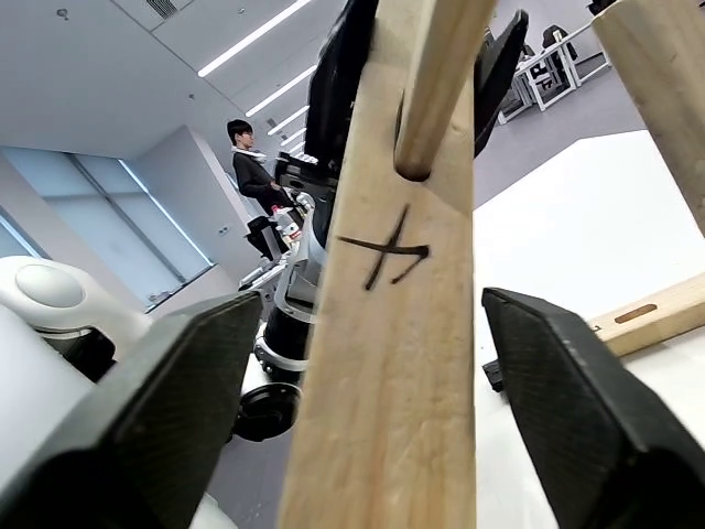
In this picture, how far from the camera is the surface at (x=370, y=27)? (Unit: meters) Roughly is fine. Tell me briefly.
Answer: Looks like 0.11 m.
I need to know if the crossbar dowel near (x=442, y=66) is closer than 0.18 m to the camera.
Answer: yes
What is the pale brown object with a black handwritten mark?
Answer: A wooden beam
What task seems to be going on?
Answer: A robot seems to be assembling a structure from wooden pieces.
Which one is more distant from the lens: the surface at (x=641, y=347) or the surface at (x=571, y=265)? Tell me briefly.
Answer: The surface at (x=571, y=265), by depth.
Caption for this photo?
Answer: Robot grippers handling wooden parts in a bright room
